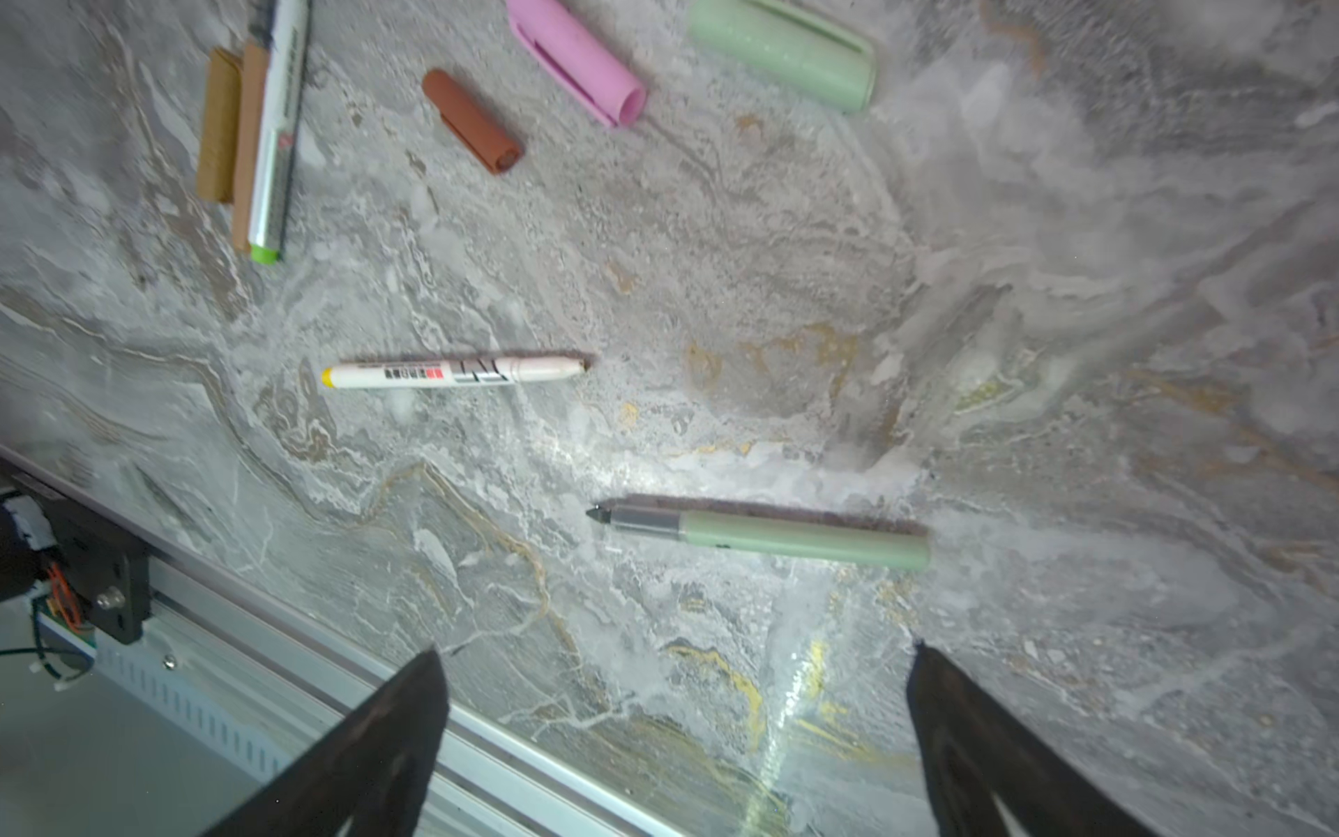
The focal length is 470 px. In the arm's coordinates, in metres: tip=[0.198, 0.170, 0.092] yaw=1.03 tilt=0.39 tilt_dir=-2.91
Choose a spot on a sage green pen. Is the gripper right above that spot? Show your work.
Sage green pen: at (718, 530)
Going straight down, the gripper lands at: (727, 516)
Gap right in the picture ≈ -0.003 m
Gap up in the picture ≈ -0.004 m
Picture right, in the arm's axes = (cos(yaw), sin(yaw)) = (cos(1.03), sin(1.03)) = (0.515, 0.857)
Picture up, in the arm's axes = (-sin(yaw), cos(yaw)) = (-0.857, 0.515)
Move = gap right × picture right + gap up × picture up = -0.003 × (0.515, 0.857) + (-0.004) × (-0.857, 0.515) = (0.002, -0.005) m
New position = tip + move = (0.198, 0.170) + (0.002, -0.005) = (0.200, 0.165) m
Length of the move = √(0.002² + (-0.005)²) = 0.005 m
Lined up (within 0.02 m)? 0.005 < 0.02, so yes
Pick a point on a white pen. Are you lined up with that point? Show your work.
White pen: at (499, 370)
Going straight down, the gripper lands at: (727, 516)
Gap right in the picture ≈ -0.091 m
Gap up in the picture ≈ 0.046 m
Picture right, in the arm's axes = (cos(yaw), sin(yaw)) = (cos(1.03), sin(1.03)) = (0.515, 0.857)
Picture up, in the arm's axes = (-sin(yaw), cos(yaw)) = (-0.857, 0.515)
Move = gap right × picture right + gap up × picture up = -0.091 × (0.515, 0.857) + 0.046 × (-0.857, 0.515) = (-0.086, -0.054) m
New position = tip + move = (0.198, 0.170) + (-0.086, -0.054) = (0.112, 0.116) m
Length of the move = √((-0.086)² + (-0.054)²) = 0.102 m
Lined up (within 0.02 m)? 0.102 ≥ 0.02, so no
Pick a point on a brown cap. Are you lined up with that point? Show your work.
Brown cap: at (467, 120)
Going straight down, the gripper lands at: (727, 516)
Gap right in the picture ≈ -0.097 m
Gap up in the picture ≈ 0.130 m
Picture right, in the arm's axes = (cos(yaw), sin(yaw)) = (cos(1.03), sin(1.03)) = (0.515, 0.857)
Picture up, in the arm's axes = (-sin(yaw), cos(yaw)) = (-0.857, 0.515)
Move = gap right × picture right + gap up × picture up = -0.097 × (0.515, 0.857) + 0.130 × (-0.857, 0.515) = (-0.161, -0.016) m
New position = tip + move = (0.198, 0.170) + (-0.161, -0.016) = (0.037, 0.154) m
Length of the move = √((-0.161)² + (-0.016)²) = 0.162 m
Lined up (within 0.02 m)? 0.162 ≥ 0.02, so no
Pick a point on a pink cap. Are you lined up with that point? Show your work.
Pink cap: at (574, 56)
Going straight down, the gripper lands at: (727, 516)
Gap right in the picture ≈ -0.053 m
Gap up in the picture ≈ 0.142 m
Picture right, in the arm's axes = (cos(yaw), sin(yaw)) = (cos(1.03), sin(1.03)) = (0.515, 0.857)
Picture up, in the arm's axes = (-sin(yaw), cos(yaw)) = (-0.857, 0.515)
Move = gap right × picture right + gap up × picture up = -0.053 × (0.515, 0.857) + 0.142 × (-0.857, 0.515) = (-0.149, 0.028) m
New position = tip + move = (0.198, 0.170) + (-0.149, 0.028) = (0.049, 0.198) m
Length of the move = √((-0.149)² + 0.028²) = 0.152 m
Lined up (within 0.02 m)? 0.152 ≥ 0.02, so no
